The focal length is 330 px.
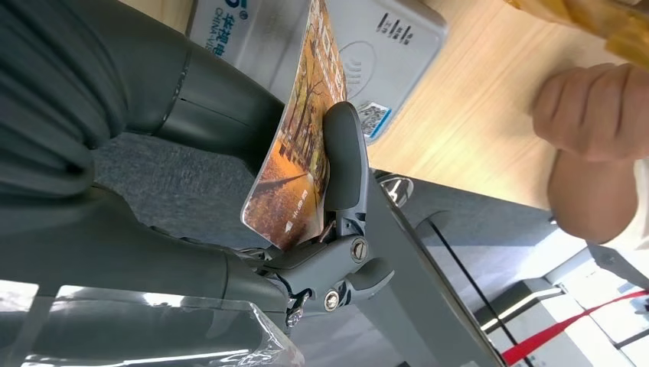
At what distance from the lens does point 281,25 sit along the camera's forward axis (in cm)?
14.1

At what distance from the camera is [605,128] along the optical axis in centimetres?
25.9

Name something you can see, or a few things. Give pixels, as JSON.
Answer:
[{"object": "card reader", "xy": [383, 46]}]

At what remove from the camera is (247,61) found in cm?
14.7

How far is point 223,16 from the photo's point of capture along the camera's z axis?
5.14 inches

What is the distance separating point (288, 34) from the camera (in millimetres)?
145

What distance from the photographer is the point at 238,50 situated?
0.142 m

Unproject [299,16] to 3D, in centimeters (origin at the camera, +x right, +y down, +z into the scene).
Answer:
(-1.0, -7.3, 14.1)

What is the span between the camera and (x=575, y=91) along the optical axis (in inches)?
10.57

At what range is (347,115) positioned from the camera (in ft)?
0.447

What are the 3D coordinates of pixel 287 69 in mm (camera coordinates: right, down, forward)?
(-17, -56, 156)
